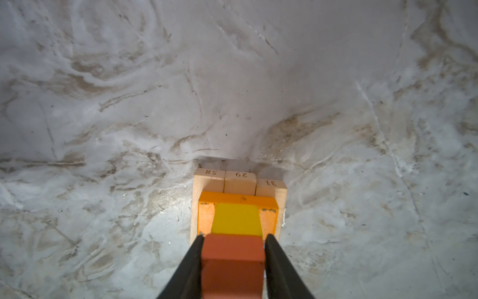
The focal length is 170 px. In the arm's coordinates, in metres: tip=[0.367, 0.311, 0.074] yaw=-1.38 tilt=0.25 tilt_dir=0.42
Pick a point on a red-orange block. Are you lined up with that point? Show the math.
Red-orange block: pixel (233, 248)
Going straight down, the gripper lands at: (233, 245)
Error right in the image ≈ 0.001 m
Error up in the image ≈ 0.008 m
Image right, in the arm's axes = (cos(yaw), sin(yaw)) = (cos(-1.38), sin(-1.38)) = (0.190, -0.982)
Image up, in the arm's axes = (-sin(yaw), cos(yaw)) = (0.982, 0.190)
Move = error right × image right + error up × image up = 0.001 × (0.190, -0.982) + 0.008 × (0.982, 0.190) = (0.008, 0.001) m
New position = tip + move = (0.367, 0.311) + (0.008, 0.001) = (0.375, 0.312) m
Distance to move = √(0.008² + 0.001²) = 0.008 m
Lined up (within 0.02 m)? 0.008 < 0.02, so yes
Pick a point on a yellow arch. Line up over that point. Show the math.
Yellow arch: pixel (236, 218)
Going straight down, the gripper lands at: (233, 245)
Error right in the image ≈ 0.002 m
Error up in the image ≈ 0.009 m
Image right, in the arm's axes = (cos(yaw), sin(yaw)) = (cos(-1.38), sin(-1.38)) = (0.190, -0.982)
Image up, in the arm's axes = (-sin(yaw), cos(yaw)) = (0.982, 0.190)
Move = error right × image right + error up × image up = 0.002 × (0.190, -0.982) + 0.009 × (0.982, 0.190) = (0.009, 0.000) m
New position = tip + move = (0.367, 0.311) + (0.009, 0.000) = (0.376, 0.311) m
Distance to move = √(0.009² + 0.000²) = 0.009 m
Lined up before moving (within 0.02 m)? 0.009 < 0.02, so yes
